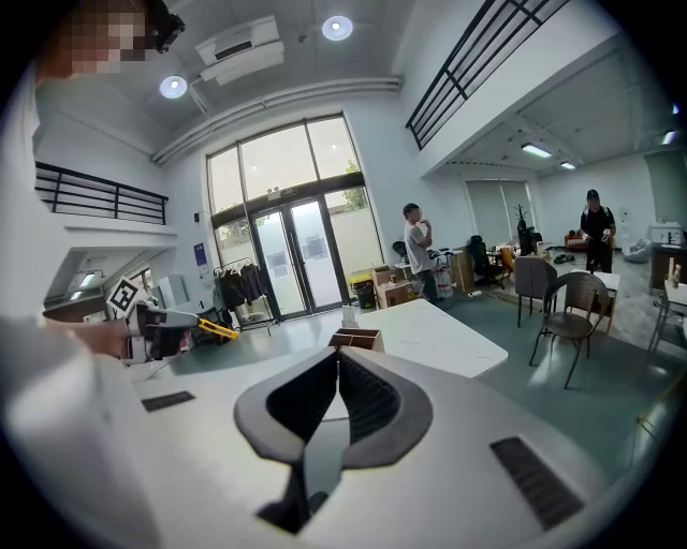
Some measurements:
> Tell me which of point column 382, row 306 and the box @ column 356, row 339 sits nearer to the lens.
That's the box @ column 356, row 339.
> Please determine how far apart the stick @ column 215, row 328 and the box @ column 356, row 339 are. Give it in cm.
47 centimetres or so.
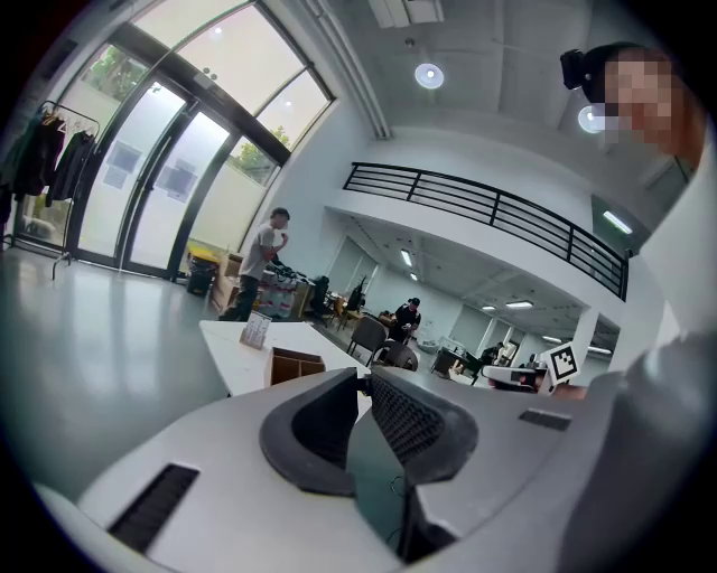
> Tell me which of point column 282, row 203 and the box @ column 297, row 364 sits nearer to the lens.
That's the box @ column 297, row 364.
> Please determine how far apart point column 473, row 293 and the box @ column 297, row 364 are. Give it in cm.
503 centimetres or so.
